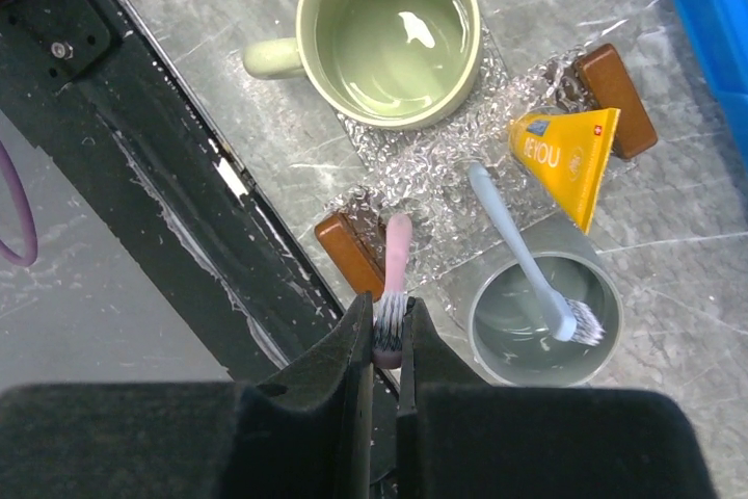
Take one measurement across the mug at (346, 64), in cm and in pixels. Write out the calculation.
True size ≈ 12.4 cm
Endpoints: (244, 64), (479, 64)
Apparent size = 479 - 244 = 235 px
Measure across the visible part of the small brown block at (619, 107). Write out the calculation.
True size ≈ 5.7 cm
Endpoints: (593, 52), (640, 152)
Apparent size = sqrt((640 - 593)^2 + (152 - 52)^2) = 110 px
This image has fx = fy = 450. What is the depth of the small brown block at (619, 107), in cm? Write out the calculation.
Distance from the camera = focal length * true size / apparent size = 450 * 5.7 / 110 = 23.3 cm
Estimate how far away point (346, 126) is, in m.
0.323
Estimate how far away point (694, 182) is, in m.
0.315
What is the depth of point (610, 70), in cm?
22.7
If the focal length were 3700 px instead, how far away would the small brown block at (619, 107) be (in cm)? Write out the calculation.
Distance from the camera = focal length * true size / apparent size = 3700 * 5.7 / 110 = 191.7 cm
